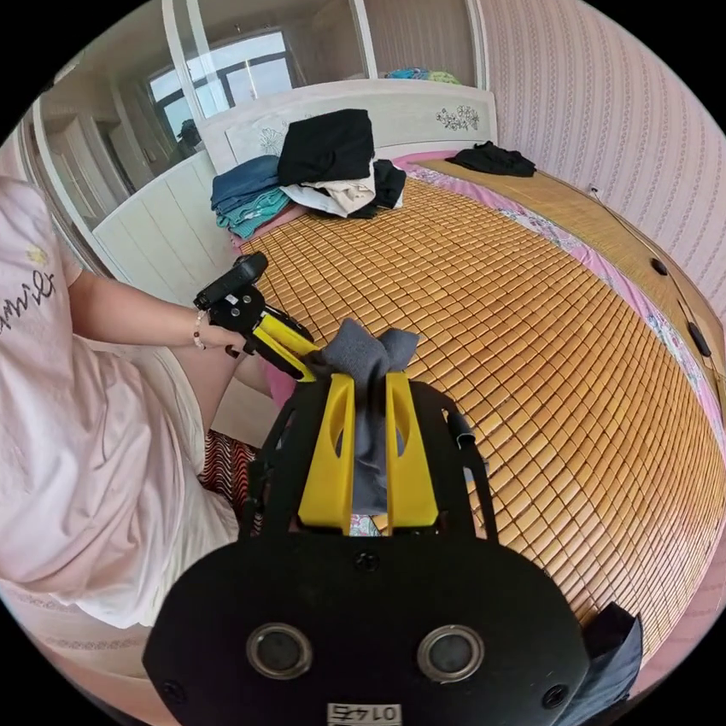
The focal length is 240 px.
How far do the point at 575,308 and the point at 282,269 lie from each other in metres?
0.73

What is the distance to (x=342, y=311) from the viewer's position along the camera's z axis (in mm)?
476

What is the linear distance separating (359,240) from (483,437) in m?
0.58

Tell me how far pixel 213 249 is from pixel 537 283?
160.0 centimetres

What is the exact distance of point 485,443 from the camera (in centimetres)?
30.1

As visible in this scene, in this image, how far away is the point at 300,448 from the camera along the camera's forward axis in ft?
0.25

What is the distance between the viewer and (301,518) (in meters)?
0.06

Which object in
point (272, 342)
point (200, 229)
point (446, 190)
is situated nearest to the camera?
point (272, 342)

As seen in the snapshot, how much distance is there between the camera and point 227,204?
0.61m

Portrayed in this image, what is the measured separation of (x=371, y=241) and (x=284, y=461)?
65.3cm

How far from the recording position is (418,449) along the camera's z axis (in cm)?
7.5

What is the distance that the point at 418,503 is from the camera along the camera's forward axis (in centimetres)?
5.9

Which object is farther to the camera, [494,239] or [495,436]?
[494,239]

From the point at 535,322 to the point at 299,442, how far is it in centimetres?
50.4

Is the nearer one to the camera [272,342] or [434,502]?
[434,502]

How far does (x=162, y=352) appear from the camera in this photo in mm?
343

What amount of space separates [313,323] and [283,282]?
0.18 m

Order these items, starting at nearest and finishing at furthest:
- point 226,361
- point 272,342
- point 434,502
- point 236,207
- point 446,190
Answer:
point 434,502 → point 272,342 → point 226,361 → point 236,207 → point 446,190

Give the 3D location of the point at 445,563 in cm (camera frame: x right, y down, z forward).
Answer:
(1.8, 4.5, 4.0)

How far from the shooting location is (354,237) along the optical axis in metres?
0.63

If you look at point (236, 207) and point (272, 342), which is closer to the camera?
point (272, 342)

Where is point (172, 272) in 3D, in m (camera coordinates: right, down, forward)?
(-1.162, -0.565, 1.131)

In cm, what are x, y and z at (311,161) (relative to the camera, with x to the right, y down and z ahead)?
(-13.7, -52.7, 48.9)
